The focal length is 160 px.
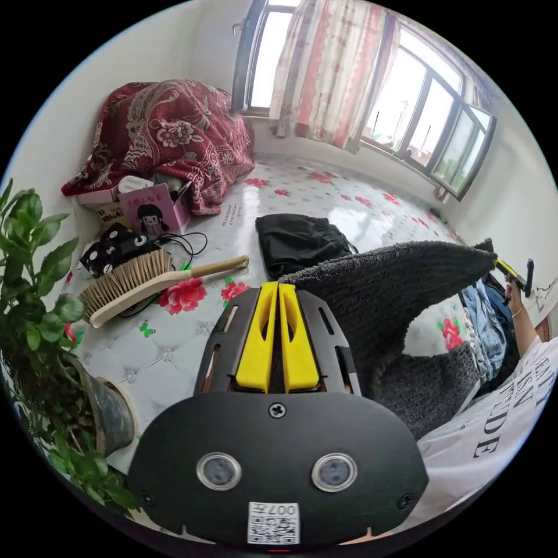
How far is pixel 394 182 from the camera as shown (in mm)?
1469

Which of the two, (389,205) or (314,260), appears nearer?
(314,260)

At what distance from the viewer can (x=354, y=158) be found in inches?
51.37

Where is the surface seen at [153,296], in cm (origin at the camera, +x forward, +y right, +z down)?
(39.8, -38.4, 3.9)

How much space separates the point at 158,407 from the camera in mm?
247

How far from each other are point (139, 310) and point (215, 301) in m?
0.240

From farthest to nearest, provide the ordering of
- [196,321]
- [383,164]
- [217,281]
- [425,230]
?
[383,164] > [425,230] > [217,281] > [196,321]

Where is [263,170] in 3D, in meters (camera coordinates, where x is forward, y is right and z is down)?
(1.066, -0.148, -0.851)

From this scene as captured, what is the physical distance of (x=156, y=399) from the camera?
256mm

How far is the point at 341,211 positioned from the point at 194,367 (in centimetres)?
100.9

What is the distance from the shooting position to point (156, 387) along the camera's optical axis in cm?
27.1

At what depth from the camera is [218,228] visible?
611 millimetres

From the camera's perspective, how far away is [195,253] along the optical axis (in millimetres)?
517

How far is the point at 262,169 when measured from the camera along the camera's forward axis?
1082 millimetres

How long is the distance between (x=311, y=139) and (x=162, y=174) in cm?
136.8

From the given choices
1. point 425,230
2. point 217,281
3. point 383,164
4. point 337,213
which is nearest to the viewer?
point 217,281

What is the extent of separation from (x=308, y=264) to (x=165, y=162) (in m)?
0.669

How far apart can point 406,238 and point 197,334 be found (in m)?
1.251

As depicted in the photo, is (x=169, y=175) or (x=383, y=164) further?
(x=383, y=164)

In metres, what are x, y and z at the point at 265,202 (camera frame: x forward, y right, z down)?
(0.785, -0.086, -0.416)

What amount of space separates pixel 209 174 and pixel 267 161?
952 millimetres

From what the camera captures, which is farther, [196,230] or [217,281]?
[196,230]

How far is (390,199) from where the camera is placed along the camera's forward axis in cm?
130.4
